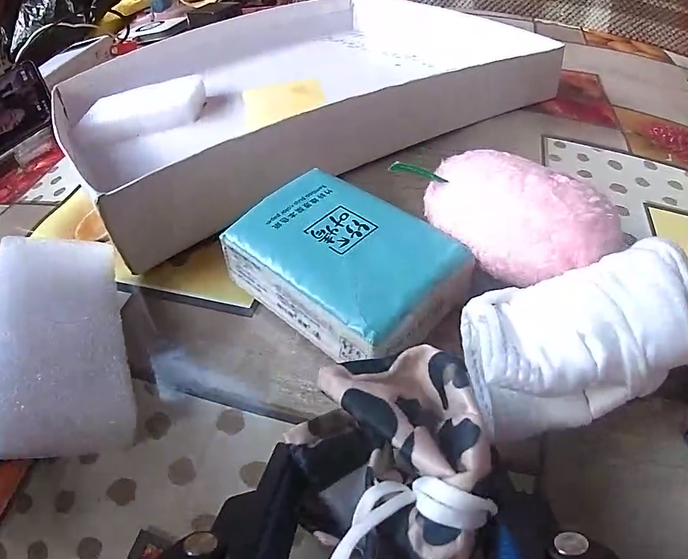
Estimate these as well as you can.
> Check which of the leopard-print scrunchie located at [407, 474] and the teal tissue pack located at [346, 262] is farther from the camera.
the teal tissue pack
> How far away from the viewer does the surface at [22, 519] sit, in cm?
11.3 centimetres
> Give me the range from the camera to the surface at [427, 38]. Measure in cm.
36.2 centimetres
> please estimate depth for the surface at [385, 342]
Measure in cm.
12.7 centimetres
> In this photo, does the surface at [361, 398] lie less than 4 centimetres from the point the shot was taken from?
nope
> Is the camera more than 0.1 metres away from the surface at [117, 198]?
yep
